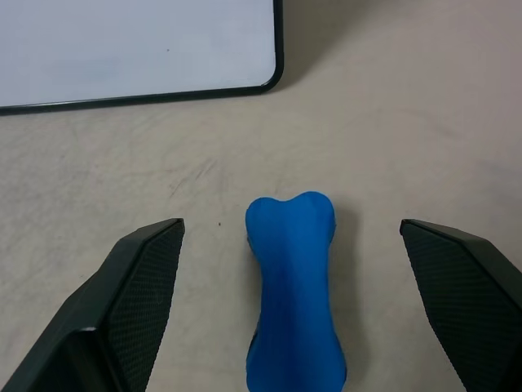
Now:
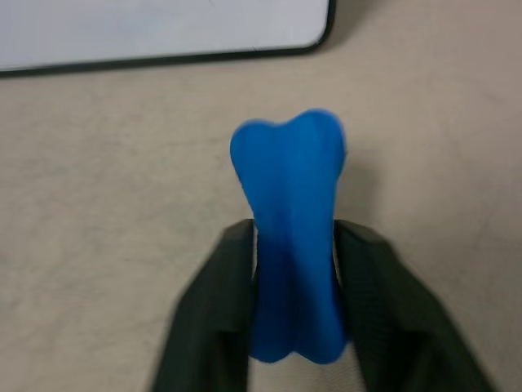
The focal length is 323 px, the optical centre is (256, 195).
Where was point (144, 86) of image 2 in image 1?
[116, 122]
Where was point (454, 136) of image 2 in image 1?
[397, 170]
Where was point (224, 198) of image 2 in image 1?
hidden
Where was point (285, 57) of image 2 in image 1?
[242, 95]
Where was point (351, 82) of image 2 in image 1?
[302, 118]
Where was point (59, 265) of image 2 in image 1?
[23, 278]
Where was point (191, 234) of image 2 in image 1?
hidden
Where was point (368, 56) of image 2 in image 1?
[321, 93]
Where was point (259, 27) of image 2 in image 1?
[214, 70]
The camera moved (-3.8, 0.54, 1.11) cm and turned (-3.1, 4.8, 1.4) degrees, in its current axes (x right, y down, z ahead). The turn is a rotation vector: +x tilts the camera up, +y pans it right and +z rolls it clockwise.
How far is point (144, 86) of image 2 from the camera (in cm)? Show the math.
Same point in image 1: (116, 122)
Lens distortion: small
Corrected for the turn = (116, 122) rotated by (3.1, -4.8, -1.4) degrees = (78, 104)
Shift in x = 78 - 144 = -66 px
Pixels from centre = 78 - 256 = -178 px
Depth = (focal length * move right - pixels from centre * move ahead) / shift = (323 * (-3.8) - (-178) * 1.11) / (-66) = (-1227.4 - (-197.58)) / (-66) = -1029.82 / (-66) = 15.6 cm
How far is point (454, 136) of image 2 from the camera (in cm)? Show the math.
Same point in image 1: (397, 170)
Lens distortion: small
Corrected for the turn = (397, 170) rotated by (3.1, -4.8, -1.4) degrees = (366, 150)
Shift in x = 366 - 454 = -88 px
Pixels from centre = 366 - 256 = 110 px
Depth = (focal length * move right - pixels from centre * move ahead) / shift = (323 * (-3.8) - 110 * 1.11) / (-88) = (-1227.4 - 122.1) / (-88) = -1349.5 / (-88) = 15.3 cm
